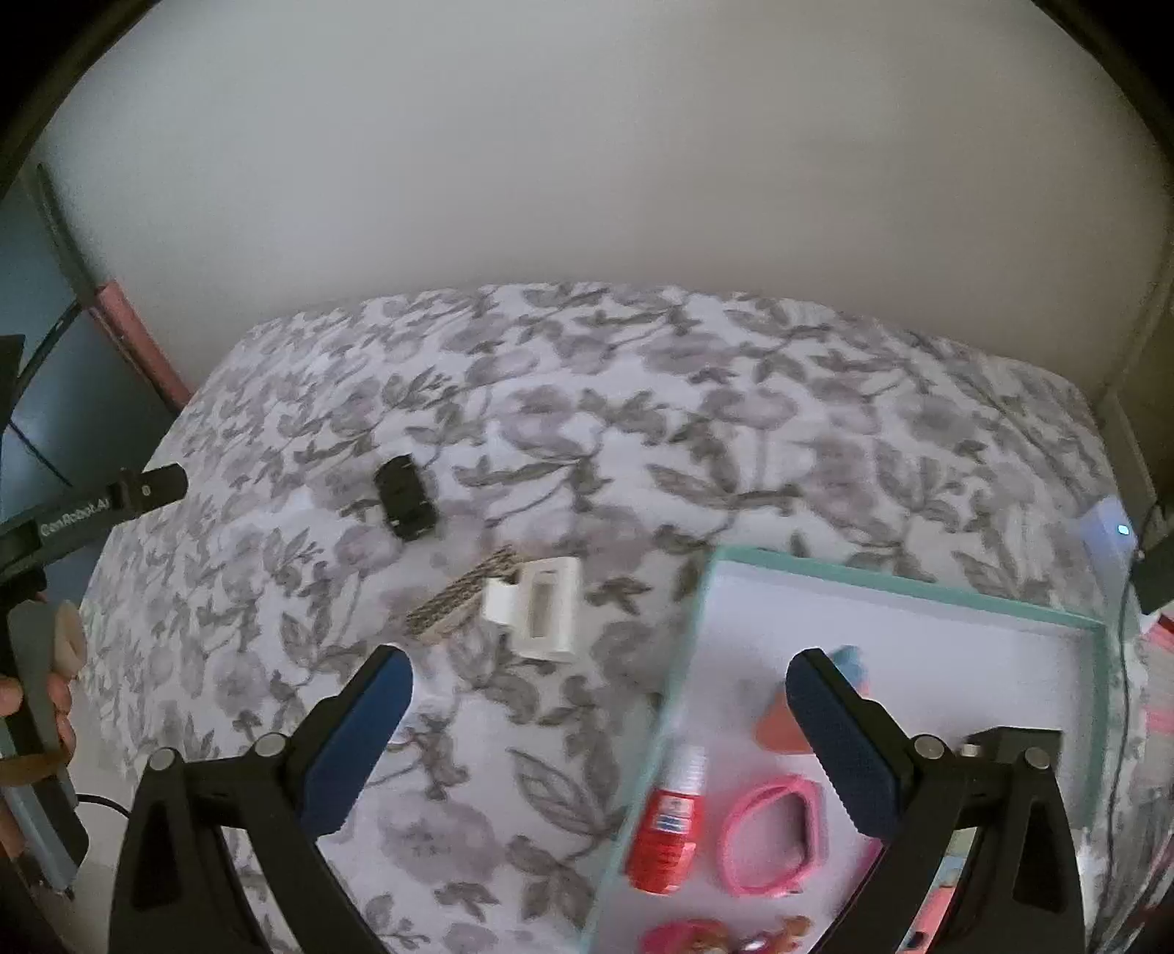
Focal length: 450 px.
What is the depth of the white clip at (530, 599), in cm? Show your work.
Real size ≈ 5.2 cm
Opposite edges: (526, 657), (534, 561)
Apparent size = √((534 - 526)² + (657 - 561)²) = 96 px
Depth = focal length × real size / apparent size = 450 × 5.2 / 96 = 24.4 cm
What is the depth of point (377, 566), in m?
0.288
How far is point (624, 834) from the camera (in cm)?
16.1
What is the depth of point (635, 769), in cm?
20.1
